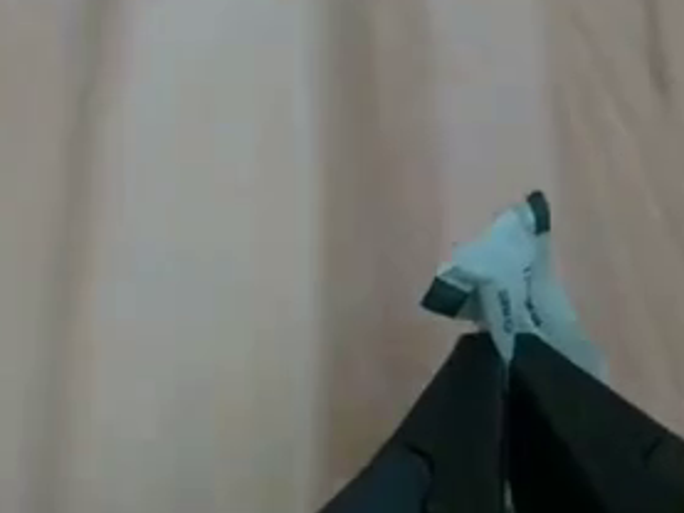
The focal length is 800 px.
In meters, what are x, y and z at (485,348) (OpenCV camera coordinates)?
(0.018, 0.012, 0.099)

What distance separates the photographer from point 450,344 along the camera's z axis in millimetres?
143

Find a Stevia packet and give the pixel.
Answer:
(500, 277)

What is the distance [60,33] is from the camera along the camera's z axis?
158 millimetres

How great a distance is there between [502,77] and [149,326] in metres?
0.084

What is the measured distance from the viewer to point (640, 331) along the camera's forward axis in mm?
146

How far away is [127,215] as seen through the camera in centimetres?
14.7

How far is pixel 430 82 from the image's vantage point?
0.159m

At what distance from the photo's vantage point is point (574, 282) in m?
0.148

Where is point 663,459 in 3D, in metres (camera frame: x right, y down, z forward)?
(0.028, 0.018, 0.068)

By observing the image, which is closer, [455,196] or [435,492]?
[435,492]

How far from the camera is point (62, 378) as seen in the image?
0.453 ft

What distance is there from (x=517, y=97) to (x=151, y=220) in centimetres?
7.5

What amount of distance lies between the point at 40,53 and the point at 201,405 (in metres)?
0.074

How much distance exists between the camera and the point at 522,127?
0.516 ft

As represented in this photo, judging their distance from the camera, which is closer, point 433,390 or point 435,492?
point 435,492

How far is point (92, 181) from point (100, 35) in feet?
0.100

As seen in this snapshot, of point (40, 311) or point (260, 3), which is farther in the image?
point (260, 3)
